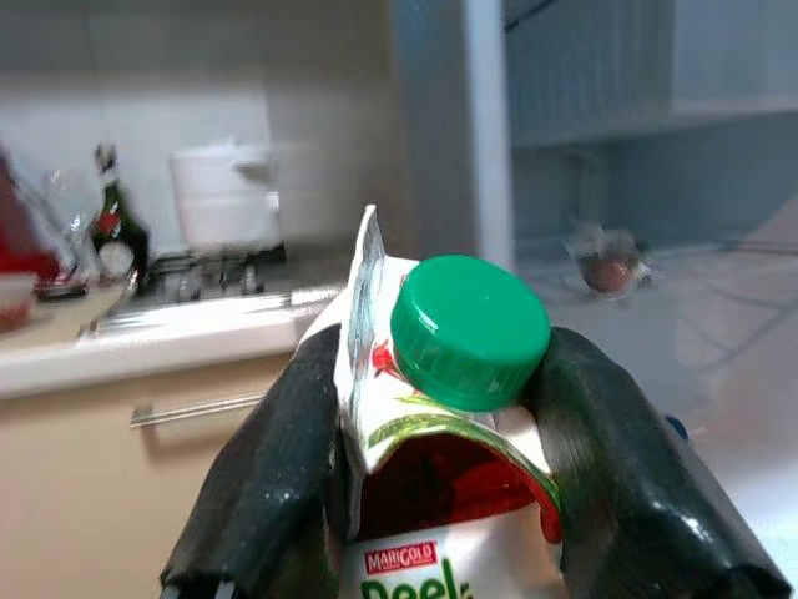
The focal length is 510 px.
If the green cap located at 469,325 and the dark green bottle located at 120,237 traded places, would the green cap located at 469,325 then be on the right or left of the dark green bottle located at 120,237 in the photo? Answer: left
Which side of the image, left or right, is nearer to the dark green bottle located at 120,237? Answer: left
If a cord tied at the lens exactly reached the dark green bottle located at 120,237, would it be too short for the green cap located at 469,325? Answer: no
